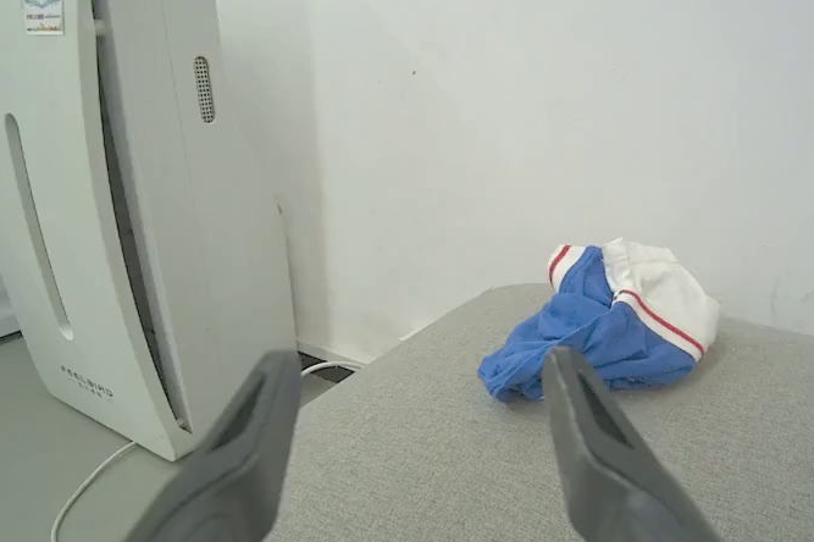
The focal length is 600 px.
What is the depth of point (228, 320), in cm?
98.8
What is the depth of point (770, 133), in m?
0.644
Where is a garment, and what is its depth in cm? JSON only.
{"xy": [627, 311], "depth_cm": 40.7}
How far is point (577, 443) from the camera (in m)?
0.084
